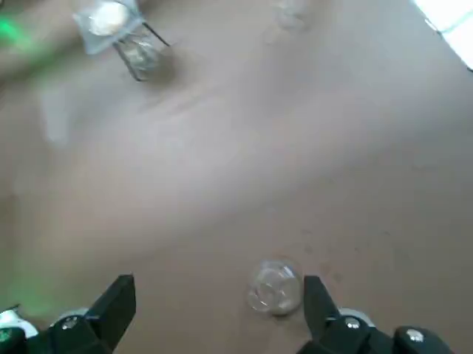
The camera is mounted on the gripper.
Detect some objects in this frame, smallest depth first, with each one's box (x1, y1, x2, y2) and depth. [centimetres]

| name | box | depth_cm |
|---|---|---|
| clear glass cup | [247, 260, 302, 316] | 48.6 |
| white round object | [89, 1, 129, 36] | 56.6 |
| small metal stool | [73, 0, 170, 81] | 62.0 |
| clear glass cup | [120, 32, 160, 72] | 63.6 |

